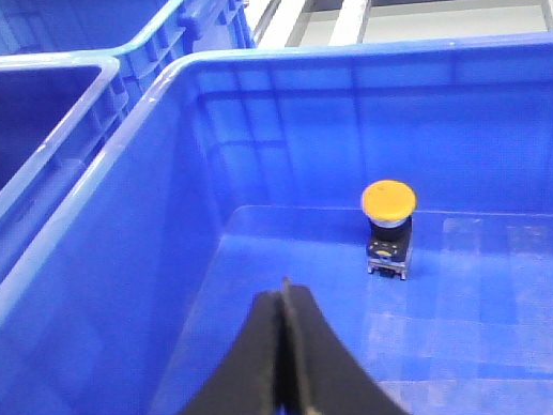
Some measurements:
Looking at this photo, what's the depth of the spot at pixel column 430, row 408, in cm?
31.9 centimeters
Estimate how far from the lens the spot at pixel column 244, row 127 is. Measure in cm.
42.3 centimeters
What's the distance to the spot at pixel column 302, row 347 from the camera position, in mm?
88 millimeters
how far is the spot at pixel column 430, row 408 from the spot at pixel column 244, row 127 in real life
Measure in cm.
24.2 centimeters
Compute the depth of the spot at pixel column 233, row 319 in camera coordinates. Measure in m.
0.398 meters
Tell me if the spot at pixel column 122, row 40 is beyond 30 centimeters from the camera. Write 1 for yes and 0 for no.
1
